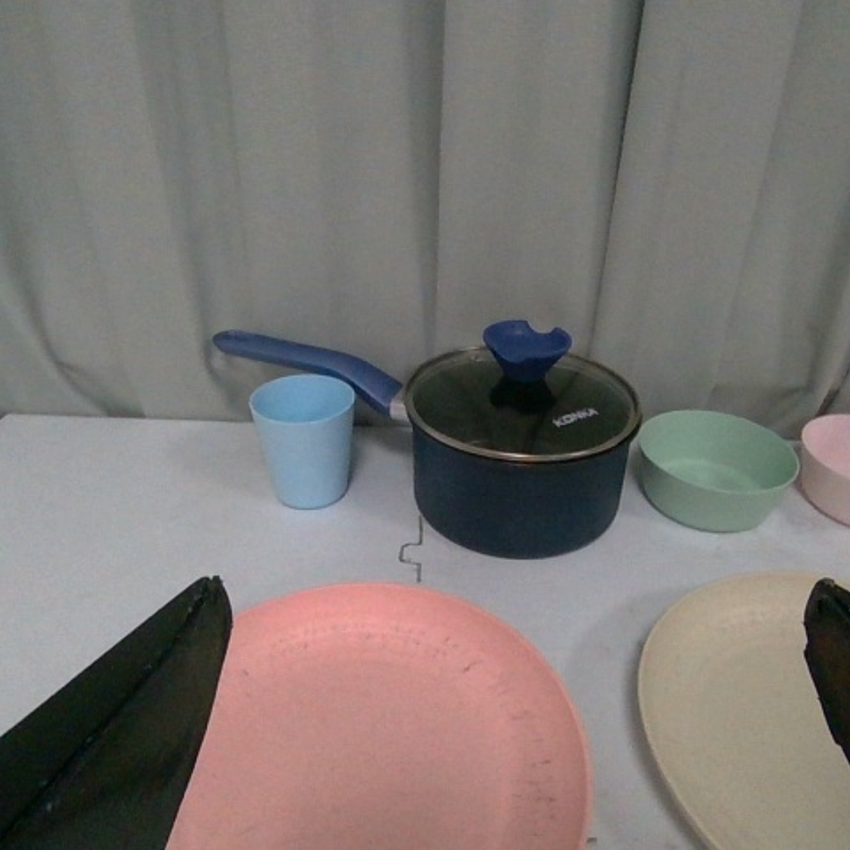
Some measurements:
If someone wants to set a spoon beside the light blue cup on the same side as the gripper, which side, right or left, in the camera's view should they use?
right

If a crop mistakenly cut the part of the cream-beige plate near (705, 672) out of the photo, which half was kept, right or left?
left

